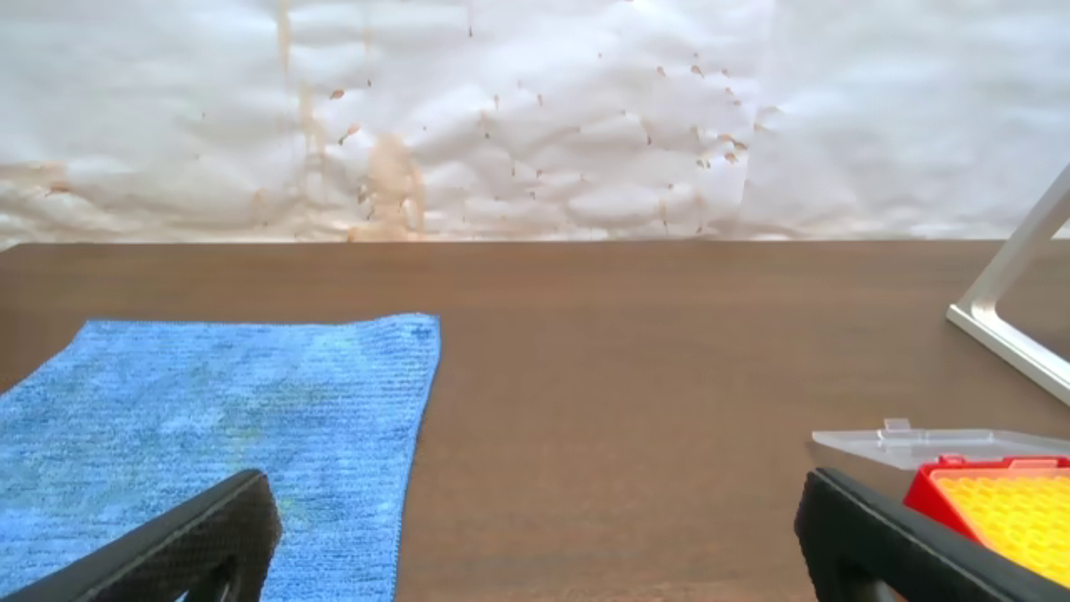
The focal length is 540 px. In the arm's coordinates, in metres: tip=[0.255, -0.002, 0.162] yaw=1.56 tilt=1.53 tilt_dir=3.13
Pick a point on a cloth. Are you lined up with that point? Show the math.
Cloth: pixel (169, 403)
Where the gripper would land if lowered straight down: below the picture
Gap right in the picture ≈ -0.252 m
Gap up in the picture ≈ 0.205 m
Picture right, in the arm's axes = (cos(yaw), sin(yaw)) = (cos(1.56), sin(1.56)) = (0.011, 1.000)
Picture up, in the arm's axes = (-sin(yaw), cos(yaw)) = (-1.000, 0.011)
Move = gap right × picture right + gap up × picture up = -0.252 × (0.011, 1.000) + 0.205 × (-1.000, 0.011) = (-0.208, -0.250) m
New position = tip + move = (0.255, -0.002) + (-0.208, -0.250) = (0.047, -0.252) m
Length of the move = √((-0.208)² + (-0.250)²) = 0.325 m
Lined up (within 0.02 m)? 0.325 ≥ 0.02, so no
